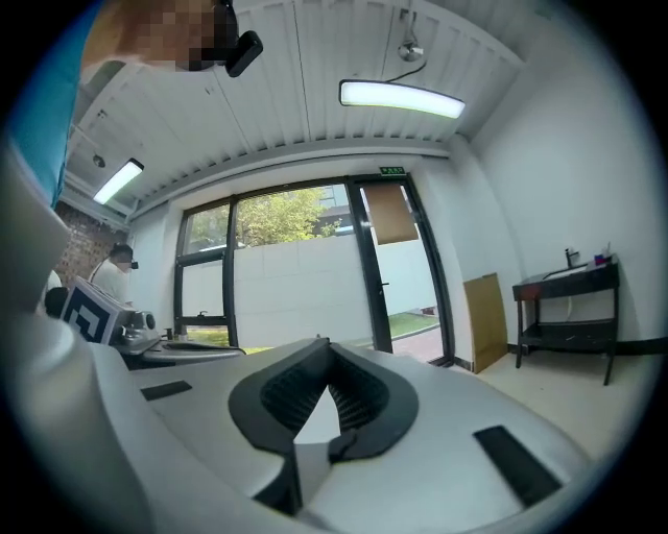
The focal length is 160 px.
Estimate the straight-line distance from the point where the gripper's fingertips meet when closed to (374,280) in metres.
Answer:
1.749

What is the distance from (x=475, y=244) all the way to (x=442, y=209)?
1.985 ft

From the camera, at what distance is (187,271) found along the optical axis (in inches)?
71.30

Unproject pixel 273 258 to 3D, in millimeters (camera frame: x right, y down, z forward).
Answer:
(-700, -46, 1878)

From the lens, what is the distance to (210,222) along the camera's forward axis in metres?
1.986

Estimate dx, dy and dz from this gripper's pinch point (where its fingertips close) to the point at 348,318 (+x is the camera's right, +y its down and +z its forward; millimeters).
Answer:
(202, 593, 1620)

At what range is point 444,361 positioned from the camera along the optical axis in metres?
1.525

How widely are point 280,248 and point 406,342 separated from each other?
6.243ft

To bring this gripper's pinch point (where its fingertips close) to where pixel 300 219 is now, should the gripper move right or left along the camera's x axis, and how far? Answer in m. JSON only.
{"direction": "left", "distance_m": 0.392}

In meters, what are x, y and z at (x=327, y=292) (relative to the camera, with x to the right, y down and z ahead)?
(-0.042, 0.354, 1.790)

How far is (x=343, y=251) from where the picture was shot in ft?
6.225

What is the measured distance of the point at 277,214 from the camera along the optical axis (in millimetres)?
2006

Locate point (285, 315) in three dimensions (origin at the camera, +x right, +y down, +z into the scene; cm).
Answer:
(-52.3, 62.0, 172.9)

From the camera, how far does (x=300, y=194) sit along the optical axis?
2.070 meters

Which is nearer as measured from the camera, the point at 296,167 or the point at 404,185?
the point at 296,167

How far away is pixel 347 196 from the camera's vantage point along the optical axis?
2057 millimetres

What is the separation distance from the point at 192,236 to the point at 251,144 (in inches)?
63.29

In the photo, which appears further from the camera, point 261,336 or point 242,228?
point 242,228

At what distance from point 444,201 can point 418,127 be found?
3.503 feet

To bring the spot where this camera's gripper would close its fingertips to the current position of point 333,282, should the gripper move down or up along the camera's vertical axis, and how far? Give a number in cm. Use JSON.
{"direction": "down", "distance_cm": 18.3}

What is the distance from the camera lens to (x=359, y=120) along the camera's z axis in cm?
147.9

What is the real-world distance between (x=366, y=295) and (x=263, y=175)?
196.5cm

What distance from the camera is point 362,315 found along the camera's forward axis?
1.733 m

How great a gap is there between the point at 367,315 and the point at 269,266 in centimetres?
130.4

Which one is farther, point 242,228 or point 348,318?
point 242,228
